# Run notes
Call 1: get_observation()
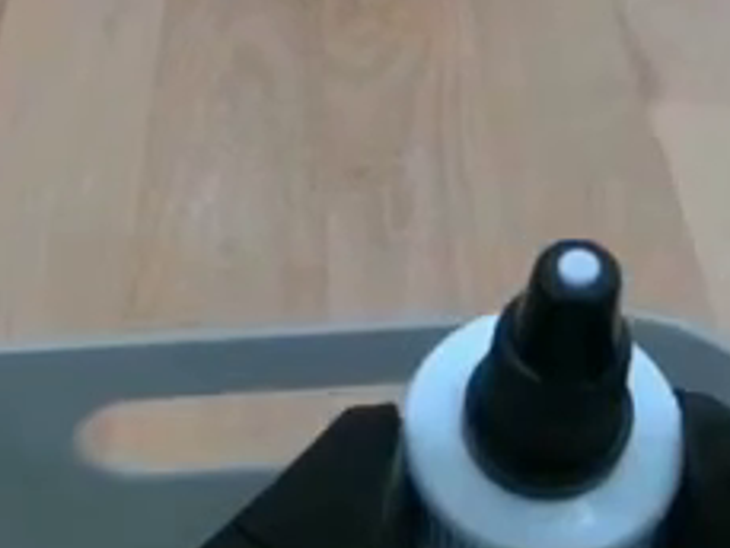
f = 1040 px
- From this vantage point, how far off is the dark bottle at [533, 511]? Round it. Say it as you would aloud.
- Nine centimetres.
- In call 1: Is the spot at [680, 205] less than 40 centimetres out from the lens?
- Yes.
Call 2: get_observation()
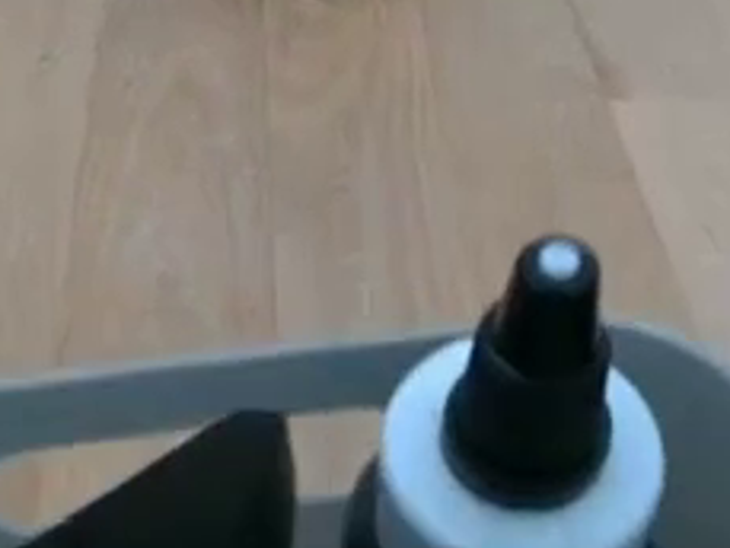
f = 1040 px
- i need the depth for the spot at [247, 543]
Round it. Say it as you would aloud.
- Nine centimetres.
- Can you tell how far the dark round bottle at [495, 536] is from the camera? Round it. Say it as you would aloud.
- Nine centimetres.
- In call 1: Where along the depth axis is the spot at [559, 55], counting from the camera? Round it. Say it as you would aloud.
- Thirty-one centimetres.
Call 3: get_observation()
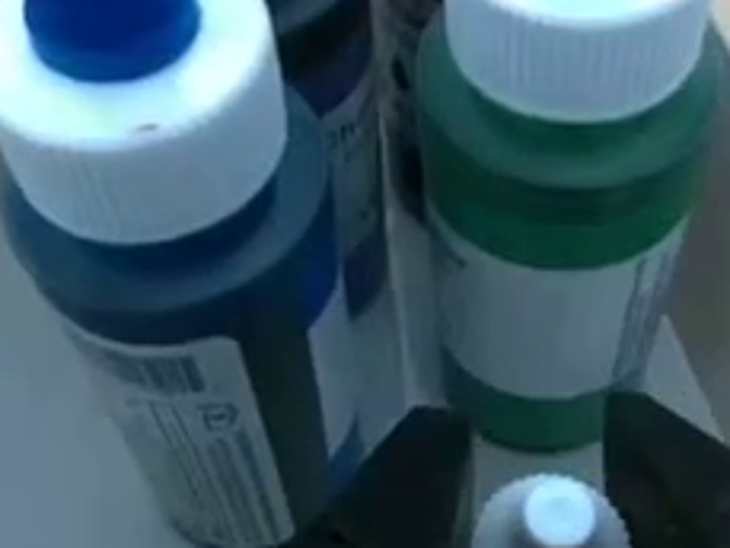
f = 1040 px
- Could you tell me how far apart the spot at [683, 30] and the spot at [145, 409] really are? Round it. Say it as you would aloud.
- Seven centimetres.
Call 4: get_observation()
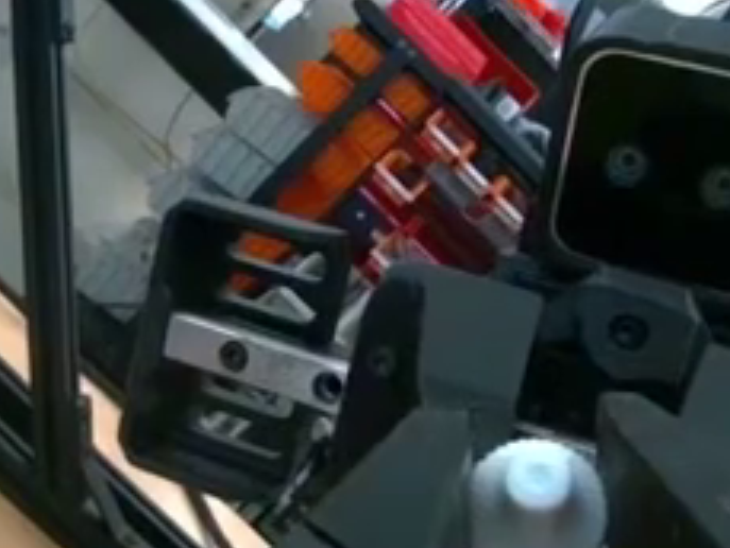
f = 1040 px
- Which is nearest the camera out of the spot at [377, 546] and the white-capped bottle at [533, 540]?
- The spot at [377, 546].
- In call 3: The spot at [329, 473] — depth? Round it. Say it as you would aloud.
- Fifteen centimetres.
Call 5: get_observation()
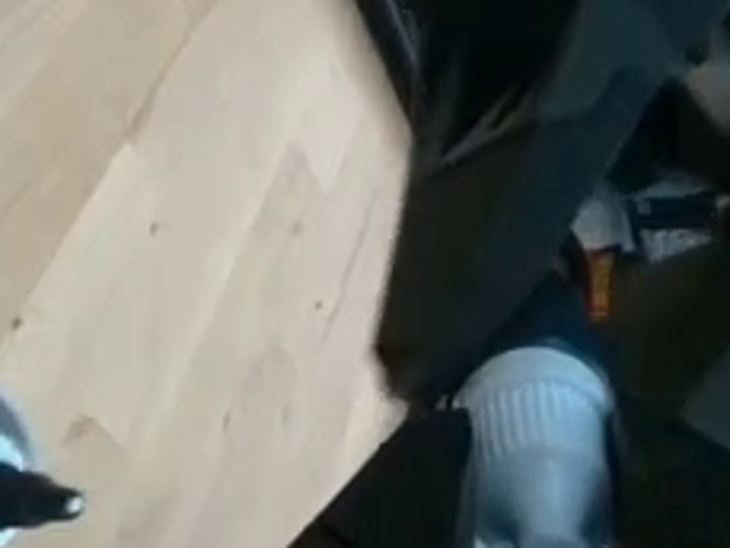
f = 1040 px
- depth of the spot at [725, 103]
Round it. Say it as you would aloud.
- Sixteen centimetres.
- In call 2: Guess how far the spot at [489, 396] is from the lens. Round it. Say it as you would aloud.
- Nine centimetres.
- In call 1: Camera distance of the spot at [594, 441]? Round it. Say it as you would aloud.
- Nine centimetres.
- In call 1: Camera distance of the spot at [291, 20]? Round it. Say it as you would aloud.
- Thirty-one centimetres.
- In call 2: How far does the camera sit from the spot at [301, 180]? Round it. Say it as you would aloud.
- Twenty-six centimetres.
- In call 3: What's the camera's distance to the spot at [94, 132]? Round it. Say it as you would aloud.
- Nine centimetres.
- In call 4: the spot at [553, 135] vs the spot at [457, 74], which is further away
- The spot at [457, 74].
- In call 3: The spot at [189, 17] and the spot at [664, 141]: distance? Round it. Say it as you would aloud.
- Five centimetres.
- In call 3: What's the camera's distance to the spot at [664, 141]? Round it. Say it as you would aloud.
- Eleven centimetres.
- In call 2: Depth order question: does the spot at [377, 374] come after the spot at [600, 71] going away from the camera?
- No.
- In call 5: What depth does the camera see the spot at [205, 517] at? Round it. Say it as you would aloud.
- Forty-seven centimetres.
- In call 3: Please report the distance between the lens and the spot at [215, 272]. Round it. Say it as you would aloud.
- Ten centimetres.
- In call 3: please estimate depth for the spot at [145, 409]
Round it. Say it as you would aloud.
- Twelve centimetres.
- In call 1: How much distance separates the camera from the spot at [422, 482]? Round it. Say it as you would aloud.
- Nine centimetres.
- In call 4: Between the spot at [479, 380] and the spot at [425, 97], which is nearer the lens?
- The spot at [479, 380].
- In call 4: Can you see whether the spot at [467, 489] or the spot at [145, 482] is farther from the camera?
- The spot at [145, 482].
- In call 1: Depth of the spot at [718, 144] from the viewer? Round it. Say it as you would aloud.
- Twenty-nine centimetres.
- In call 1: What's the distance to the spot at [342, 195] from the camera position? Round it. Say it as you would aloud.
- Twenty-seven centimetres.
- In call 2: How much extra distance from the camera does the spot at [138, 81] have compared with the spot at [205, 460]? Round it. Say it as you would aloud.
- Twenty centimetres.
